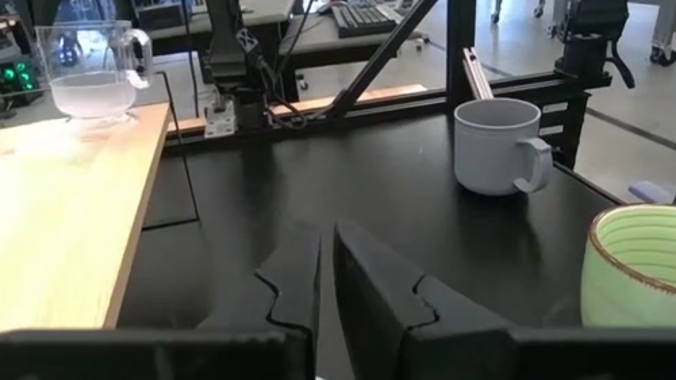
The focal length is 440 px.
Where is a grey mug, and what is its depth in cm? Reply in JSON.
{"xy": [503, 158], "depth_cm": 45.5}
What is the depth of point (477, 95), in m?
0.69
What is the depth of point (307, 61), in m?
1.10
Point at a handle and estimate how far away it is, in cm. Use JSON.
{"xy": [530, 185], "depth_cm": 44.9}
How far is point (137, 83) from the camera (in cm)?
36.1
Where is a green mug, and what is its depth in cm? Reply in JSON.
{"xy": [648, 284], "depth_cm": 21.9}
